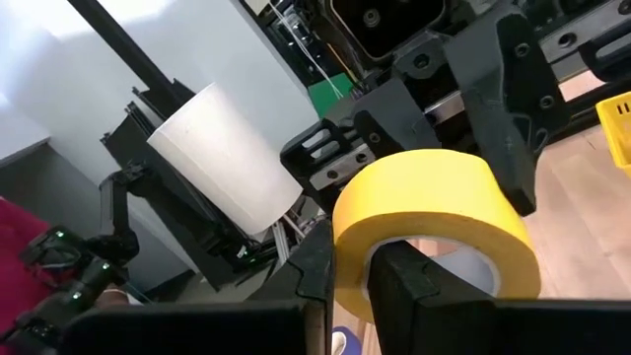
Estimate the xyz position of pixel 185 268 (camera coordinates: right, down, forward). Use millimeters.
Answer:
(-1559, 1045, 3642)

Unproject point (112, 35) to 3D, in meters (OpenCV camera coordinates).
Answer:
(-0.420, -0.286, 0.634)

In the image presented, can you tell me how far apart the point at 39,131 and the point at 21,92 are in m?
0.305

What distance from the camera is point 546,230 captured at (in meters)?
0.412

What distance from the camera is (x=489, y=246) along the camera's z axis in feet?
0.266

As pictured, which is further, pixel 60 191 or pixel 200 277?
pixel 200 277

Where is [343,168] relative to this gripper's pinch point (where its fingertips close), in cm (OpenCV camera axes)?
(0.2, -2.4, 7.0)

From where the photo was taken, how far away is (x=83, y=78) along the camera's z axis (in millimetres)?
2366

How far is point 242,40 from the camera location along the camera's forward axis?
2945 millimetres

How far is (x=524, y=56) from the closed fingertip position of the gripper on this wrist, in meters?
0.093

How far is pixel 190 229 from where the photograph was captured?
2.876 feet

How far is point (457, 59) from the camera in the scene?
0.124 m

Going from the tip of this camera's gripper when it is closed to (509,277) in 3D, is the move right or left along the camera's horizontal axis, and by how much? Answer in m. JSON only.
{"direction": "right", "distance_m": 0.042}

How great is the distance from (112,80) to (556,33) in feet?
9.546

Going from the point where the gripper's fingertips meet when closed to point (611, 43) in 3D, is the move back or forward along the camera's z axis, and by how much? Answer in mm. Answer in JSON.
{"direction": "forward", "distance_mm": 25}

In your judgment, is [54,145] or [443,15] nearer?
[443,15]

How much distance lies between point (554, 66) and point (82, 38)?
2962mm

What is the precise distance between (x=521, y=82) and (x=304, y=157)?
111mm

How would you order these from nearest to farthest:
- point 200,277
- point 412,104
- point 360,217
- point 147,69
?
point 360,217, point 412,104, point 147,69, point 200,277

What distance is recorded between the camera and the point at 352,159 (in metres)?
0.175

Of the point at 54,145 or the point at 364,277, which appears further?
the point at 54,145

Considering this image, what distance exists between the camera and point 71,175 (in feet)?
8.751

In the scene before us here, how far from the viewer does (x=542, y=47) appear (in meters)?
0.129

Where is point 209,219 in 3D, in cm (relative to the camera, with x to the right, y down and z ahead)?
(-31.7, 11.8, 89.9)

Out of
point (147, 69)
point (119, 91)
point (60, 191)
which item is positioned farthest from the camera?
point (60, 191)

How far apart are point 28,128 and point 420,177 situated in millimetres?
3313

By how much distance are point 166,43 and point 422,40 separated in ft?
10.463
